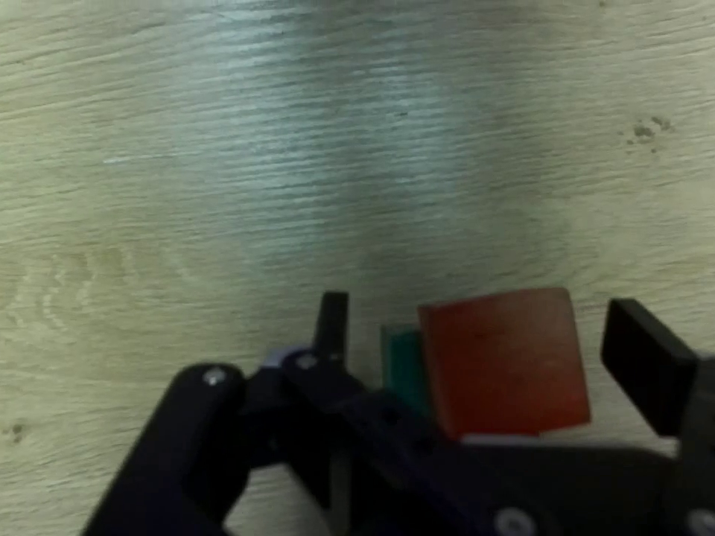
Is there a green block in view? Reply YES or NO.
Answer: YES.
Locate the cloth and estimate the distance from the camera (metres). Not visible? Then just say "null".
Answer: null
Point to the orange block, then give the depth in metres. Not visible? Then just say "null".
Answer: (503,361), 0.18 metres
